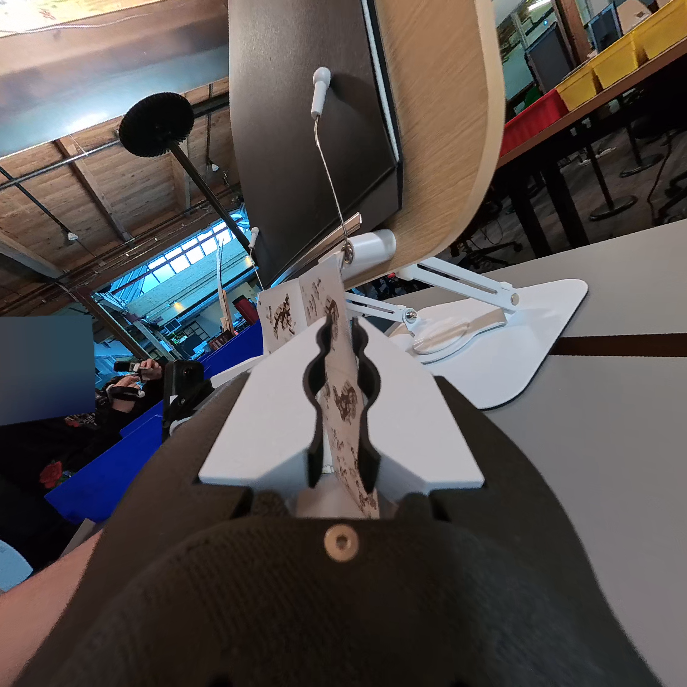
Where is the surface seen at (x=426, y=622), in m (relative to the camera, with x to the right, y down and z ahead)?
(0.012, 0.040, 0.041)

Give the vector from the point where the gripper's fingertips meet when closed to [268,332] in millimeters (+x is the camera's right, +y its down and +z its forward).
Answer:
(-65, 5, 98)

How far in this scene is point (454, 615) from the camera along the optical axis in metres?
0.042

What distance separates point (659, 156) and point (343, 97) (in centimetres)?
339.4

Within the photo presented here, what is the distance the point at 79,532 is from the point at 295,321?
722 mm

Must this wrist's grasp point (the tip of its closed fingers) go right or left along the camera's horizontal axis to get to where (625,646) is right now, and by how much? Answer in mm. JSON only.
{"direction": "right", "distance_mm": 42}

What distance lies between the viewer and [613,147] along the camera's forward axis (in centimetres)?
307.9

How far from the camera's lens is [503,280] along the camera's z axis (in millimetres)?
353

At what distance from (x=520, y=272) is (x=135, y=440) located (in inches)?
24.98

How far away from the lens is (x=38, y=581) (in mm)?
285

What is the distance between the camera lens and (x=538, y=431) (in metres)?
0.164

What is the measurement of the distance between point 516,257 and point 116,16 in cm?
321.2

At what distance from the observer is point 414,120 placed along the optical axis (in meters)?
0.121

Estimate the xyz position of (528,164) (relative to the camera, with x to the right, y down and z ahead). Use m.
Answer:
(0.857, -0.829, 1.334)

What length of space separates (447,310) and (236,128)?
1.115ft

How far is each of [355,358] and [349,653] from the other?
0.360 ft

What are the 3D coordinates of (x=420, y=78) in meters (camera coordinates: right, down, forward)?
(0.030, -0.104, 0.113)

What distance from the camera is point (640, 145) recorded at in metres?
2.591

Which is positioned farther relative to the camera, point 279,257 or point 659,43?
point 659,43

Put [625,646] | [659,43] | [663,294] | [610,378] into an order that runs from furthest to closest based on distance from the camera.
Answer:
[659,43], [663,294], [610,378], [625,646]

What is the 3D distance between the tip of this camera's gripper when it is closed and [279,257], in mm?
168

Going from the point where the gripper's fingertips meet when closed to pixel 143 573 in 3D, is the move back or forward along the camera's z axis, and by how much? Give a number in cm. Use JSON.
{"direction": "back", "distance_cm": 10.5}

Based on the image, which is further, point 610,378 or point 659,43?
point 659,43

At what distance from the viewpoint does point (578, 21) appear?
3120 mm

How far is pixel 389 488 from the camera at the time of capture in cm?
7.2

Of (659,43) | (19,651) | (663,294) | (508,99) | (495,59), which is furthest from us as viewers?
(508,99)

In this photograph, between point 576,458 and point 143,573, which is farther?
point 576,458
